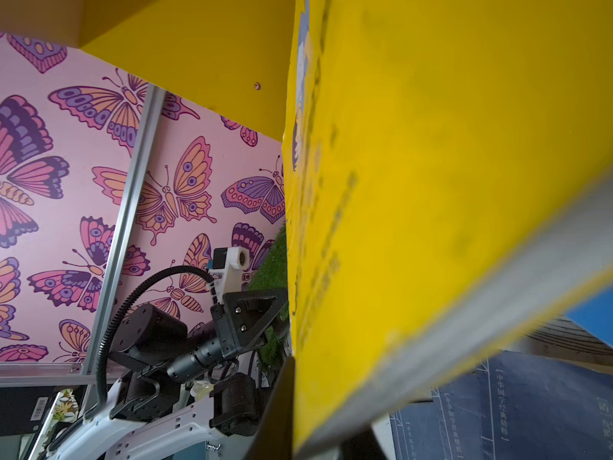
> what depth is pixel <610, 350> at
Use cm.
about 20 centimetres
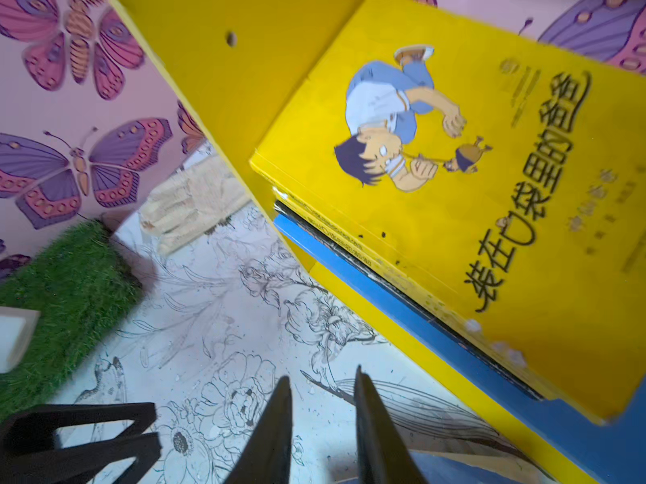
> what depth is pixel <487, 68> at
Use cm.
about 15 centimetres
